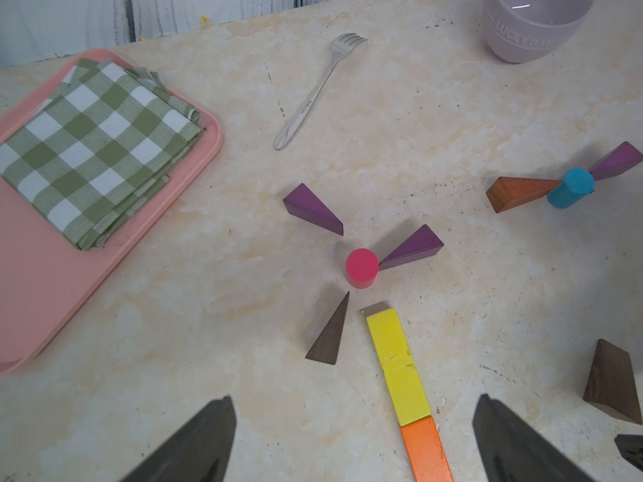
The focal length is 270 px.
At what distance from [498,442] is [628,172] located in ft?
1.270

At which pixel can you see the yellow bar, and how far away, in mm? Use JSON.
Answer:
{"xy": [398, 366], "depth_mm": 224}

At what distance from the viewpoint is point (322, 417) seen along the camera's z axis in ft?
0.754

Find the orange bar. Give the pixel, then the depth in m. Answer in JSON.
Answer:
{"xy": [425, 451], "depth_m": 0.203}

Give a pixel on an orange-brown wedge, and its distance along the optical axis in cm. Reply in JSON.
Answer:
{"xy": [515, 194], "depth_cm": 25.3}

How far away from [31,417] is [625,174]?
2.079 ft

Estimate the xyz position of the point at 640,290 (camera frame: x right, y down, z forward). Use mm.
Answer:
(320, 45, 238)

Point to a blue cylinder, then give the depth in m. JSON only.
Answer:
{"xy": [572, 188], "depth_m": 0.245}

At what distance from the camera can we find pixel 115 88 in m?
0.336

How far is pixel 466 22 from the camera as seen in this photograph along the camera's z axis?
367mm

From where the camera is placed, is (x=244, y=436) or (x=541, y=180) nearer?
(x=244, y=436)

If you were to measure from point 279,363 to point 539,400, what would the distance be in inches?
9.30

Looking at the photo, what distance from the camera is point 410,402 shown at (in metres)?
0.215

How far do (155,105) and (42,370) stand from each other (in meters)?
0.266

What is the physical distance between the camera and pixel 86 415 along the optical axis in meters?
0.248

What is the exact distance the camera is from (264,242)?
0.286 meters

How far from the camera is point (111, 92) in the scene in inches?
13.19

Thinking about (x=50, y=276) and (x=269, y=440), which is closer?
(x=269, y=440)

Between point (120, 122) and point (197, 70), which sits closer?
point (120, 122)

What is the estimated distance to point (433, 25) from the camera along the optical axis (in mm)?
368

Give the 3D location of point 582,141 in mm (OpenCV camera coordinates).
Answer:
(308, -110, 295)
